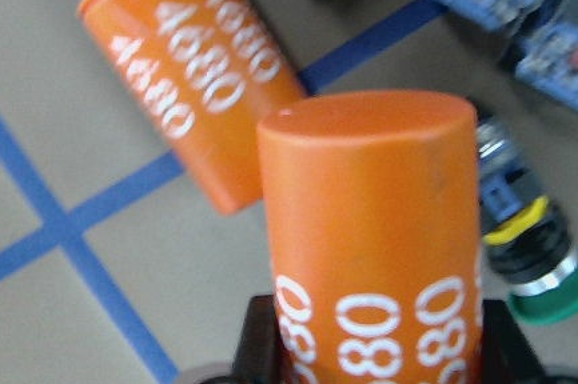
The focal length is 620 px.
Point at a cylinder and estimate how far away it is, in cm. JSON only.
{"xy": [373, 235], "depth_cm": 11.2}
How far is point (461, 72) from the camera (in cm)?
22.7
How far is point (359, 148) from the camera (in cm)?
10.8
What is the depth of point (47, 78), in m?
0.220
